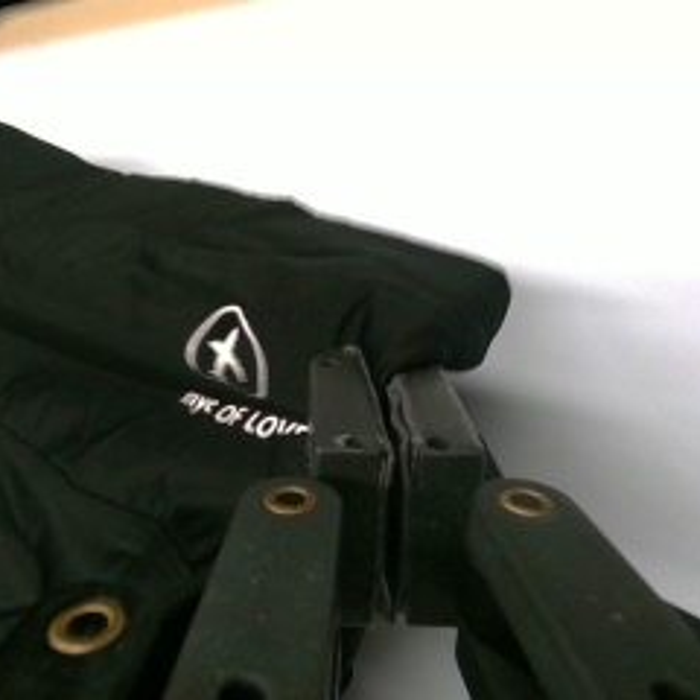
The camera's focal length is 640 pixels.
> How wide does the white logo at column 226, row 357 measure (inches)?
0.7 inches
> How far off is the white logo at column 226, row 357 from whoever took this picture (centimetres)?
16.7 centimetres
